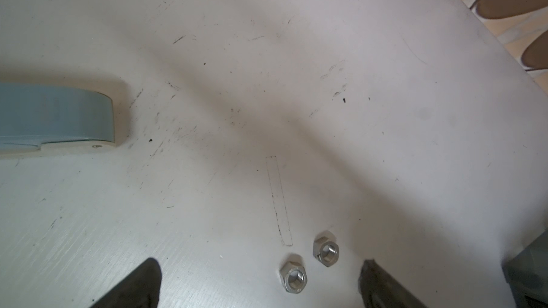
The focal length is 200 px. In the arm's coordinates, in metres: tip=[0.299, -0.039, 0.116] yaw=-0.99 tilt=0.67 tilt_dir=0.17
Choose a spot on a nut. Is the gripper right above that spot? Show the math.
Nut: pixel (292, 272)
Where the gripper would land: (225, 228)
Offset right in the picture ≈ 0.067 m
Offset up in the picture ≈ -0.043 m
Picture right, in the arm's axes = (cos(yaw), sin(yaw)) = (cos(-0.99), sin(-0.99)) = (0.549, -0.836)
Picture up, in the arm's axes = (-sin(yaw), cos(yaw)) = (0.836, 0.549)
Move = offset right × picture right + offset up × picture up = 0.067 × (0.549, -0.836) + (-0.043) × (0.836, 0.549) = (0.001, -0.080) m
New position = tip + move = (0.299, -0.039) + (0.001, -0.080) = (0.300, -0.119) m
Length of the move = √(0.001² + (-0.080)²) = 0.080 m
Lined up (within 0.02 m)? 0.080 ≥ 0.02, so no
